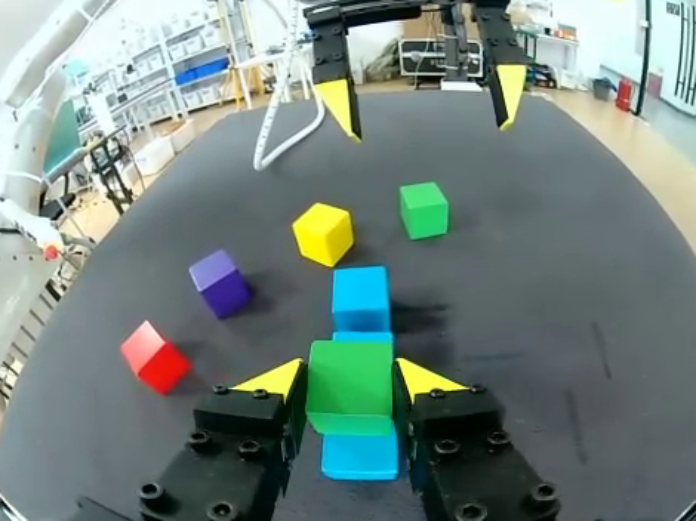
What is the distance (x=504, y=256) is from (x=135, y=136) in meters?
4.912

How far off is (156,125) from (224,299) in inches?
202.84

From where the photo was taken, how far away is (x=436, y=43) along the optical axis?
2.833 meters

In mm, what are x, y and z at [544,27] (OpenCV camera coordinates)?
(2619, -3136, 2697)

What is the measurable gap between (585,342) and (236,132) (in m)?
0.550

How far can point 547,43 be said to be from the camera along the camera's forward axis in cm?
286.1

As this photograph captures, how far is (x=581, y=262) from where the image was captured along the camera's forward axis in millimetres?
190

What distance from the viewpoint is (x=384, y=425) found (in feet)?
0.309

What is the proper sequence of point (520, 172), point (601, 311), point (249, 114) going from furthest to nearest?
1. point (249, 114)
2. point (520, 172)
3. point (601, 311)

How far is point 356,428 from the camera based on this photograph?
10.0cm

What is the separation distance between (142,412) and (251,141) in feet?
1.300

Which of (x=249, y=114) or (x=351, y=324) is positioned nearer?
(x=351, y=324)

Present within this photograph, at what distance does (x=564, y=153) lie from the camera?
30.6cm

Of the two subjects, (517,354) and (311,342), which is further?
(311,342)

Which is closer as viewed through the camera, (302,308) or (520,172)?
(302,308)

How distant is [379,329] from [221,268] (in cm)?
11.0

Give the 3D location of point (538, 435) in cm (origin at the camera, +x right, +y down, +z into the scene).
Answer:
(9.5, 9.0, 11.8)

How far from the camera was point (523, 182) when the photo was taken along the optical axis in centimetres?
27.0

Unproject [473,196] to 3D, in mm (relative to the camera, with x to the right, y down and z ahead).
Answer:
(113, -58, 264)

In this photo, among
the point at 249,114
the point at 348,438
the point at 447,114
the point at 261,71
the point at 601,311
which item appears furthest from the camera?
the point at 261,71

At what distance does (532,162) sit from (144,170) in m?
3.127

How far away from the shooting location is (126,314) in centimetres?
21.7

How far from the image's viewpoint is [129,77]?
8.346ft
